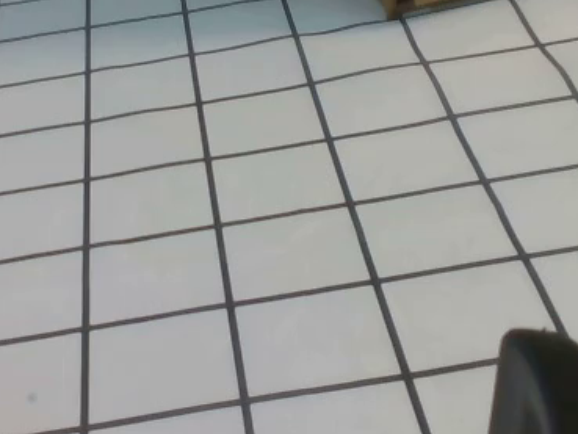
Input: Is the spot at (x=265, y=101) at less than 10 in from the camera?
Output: No
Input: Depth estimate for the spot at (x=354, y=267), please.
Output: 320 mm
